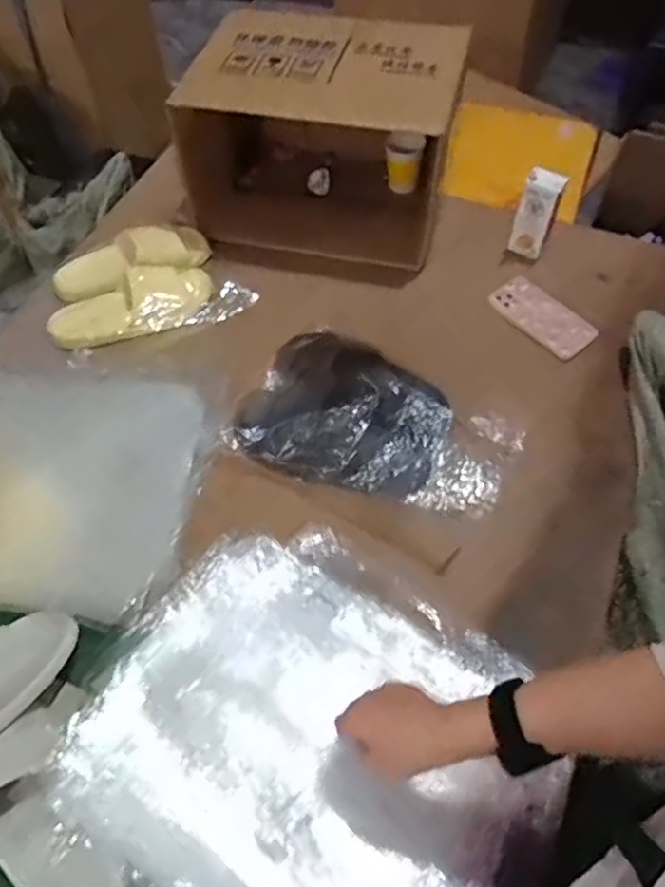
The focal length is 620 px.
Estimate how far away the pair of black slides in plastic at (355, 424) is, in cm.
81.0
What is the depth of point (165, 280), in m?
0.961
